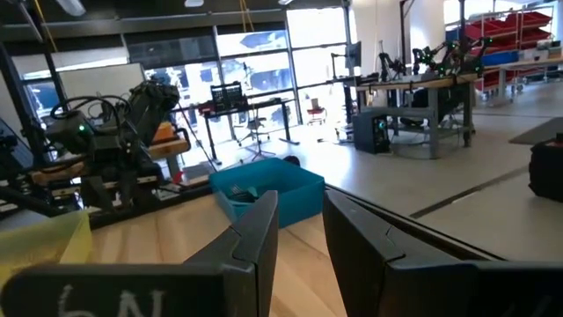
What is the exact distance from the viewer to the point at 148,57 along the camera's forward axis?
418.9 centimetres

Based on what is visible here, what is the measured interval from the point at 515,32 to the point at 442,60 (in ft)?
7.504

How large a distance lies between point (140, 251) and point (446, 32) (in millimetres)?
4702

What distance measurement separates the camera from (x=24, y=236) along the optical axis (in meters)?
0.543

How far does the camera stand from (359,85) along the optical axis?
3.842m

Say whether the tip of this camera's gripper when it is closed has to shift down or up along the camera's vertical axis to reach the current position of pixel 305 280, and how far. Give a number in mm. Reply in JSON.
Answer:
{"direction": "down", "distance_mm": 144}

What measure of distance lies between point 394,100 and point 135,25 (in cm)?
382.4

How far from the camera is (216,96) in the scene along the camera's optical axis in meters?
3.913

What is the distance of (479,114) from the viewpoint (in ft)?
14.825

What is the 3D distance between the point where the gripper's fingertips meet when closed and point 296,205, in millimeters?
420

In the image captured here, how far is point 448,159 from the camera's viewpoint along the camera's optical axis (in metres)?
2.946

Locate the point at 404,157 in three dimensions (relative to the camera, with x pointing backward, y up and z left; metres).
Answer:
(-3.218, 0.008, -1.389)

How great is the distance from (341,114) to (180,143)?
129.81 inches

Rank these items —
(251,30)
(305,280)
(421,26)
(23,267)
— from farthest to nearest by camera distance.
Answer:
(251,30)
(421,26)
(23,267)
(305,280)

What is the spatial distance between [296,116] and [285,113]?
37.4 cm

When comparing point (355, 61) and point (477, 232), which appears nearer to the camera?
point (477, 232)

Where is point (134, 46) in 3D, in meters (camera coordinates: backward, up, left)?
(-4.115, 1.621, 2.139)

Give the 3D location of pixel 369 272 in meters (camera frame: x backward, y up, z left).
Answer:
(-0.069, -0.028, -0.022)

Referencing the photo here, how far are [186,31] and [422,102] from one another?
348.5cm

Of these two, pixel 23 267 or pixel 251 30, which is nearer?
pixel 23 267

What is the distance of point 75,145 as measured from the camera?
1.732ft

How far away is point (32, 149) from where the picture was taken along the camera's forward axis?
1728 millimetres

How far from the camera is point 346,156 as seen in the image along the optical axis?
358.5cm

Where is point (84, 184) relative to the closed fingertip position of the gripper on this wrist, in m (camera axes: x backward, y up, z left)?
(-0.386, -0.028, 0.355)

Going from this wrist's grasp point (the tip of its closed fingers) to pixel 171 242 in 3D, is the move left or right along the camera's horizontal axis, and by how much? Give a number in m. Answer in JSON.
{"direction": "left", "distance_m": 0.217}

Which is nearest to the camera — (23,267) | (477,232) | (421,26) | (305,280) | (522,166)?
(305,280)
